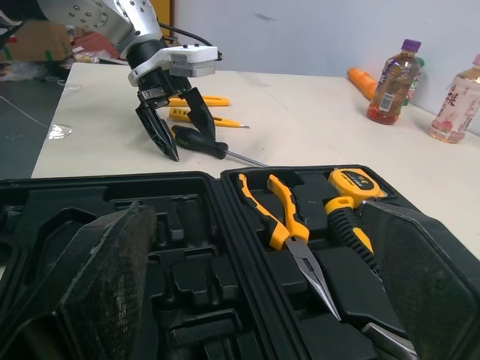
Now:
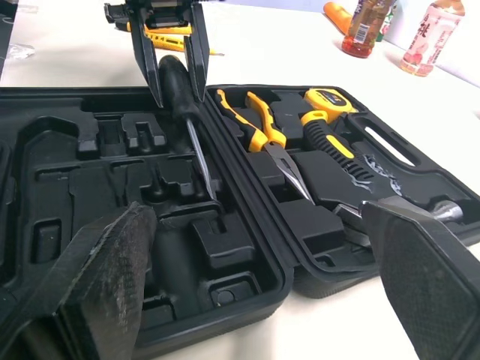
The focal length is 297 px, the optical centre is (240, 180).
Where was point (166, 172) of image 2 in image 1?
[181, 277]
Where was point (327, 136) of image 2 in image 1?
[353, 229]
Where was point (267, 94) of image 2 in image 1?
[290, 177]
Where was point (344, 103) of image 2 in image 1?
[371, 186]
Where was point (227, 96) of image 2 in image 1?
[249, 181]
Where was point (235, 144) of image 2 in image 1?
[253, 239]
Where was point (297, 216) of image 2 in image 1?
[320, 339]
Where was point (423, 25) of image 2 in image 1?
[450, 94]
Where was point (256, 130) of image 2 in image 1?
[278, 223]
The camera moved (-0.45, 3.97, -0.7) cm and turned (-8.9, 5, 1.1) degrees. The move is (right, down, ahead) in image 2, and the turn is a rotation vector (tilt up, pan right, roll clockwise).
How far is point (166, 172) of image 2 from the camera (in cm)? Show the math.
In image 1: (181, 277)
Lens distortion: small
With the camera's turn undone = (181, 277) rotated by (8.9, -5, -1.1) degrees = (158, 231)
Parallax in y = 231 - 172 = 59 px
Pixels from centre = 231 - 180 = 51 px
Depth = (focal length * move down - pixels from centre * move ahead) / parallax = (297 * 3.97 - 51 * (-0.7)) / 59 = (1179.09 - (-35.7)) / 59 = 1214.79 / 59 = 20.6 cm
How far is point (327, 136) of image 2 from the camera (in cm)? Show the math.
In image 1: (353, 229)
Lens distortion: small
With the camera's turn undone = (353, 229) rotated by (8.9, -5, -1.1) degrees = (323, 180)
Parallax in y = 180 - 136 = 44 px
Pixels from centre = 180 - 180 = 0 px
Depth = (focal length * move down - pixels from centre * move ahead) / parallax = (297 * 3.97 - 0 * (-0.7)) / 44 = (1179.09 - 0) / 44 = 1179.09 / 44 = 26.8 cm
